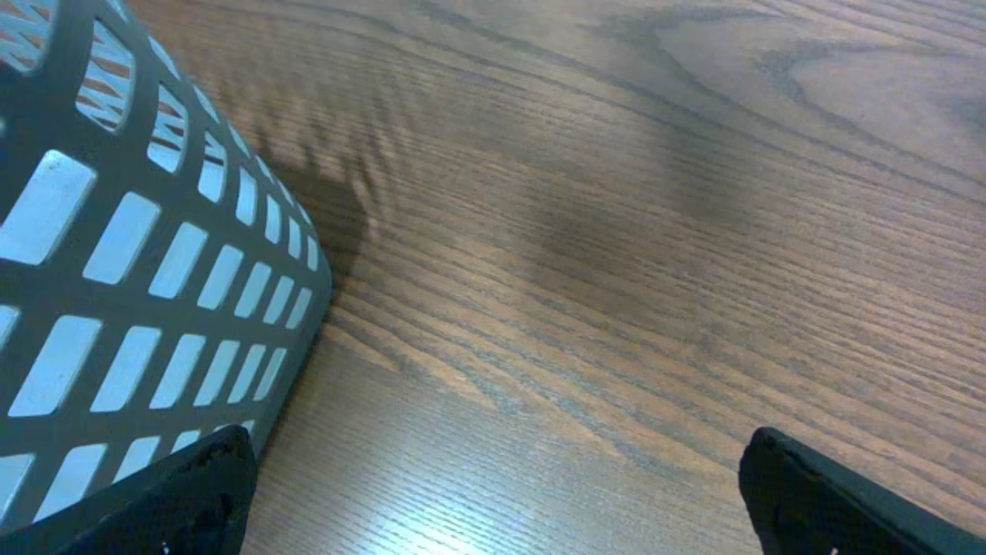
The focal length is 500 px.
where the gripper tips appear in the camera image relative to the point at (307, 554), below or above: Above
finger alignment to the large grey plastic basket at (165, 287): Left: 10.1 centimetres, up: 0.3 centimetres
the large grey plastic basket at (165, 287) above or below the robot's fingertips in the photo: Above
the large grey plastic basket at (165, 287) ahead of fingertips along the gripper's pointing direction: 6.5 centimetres
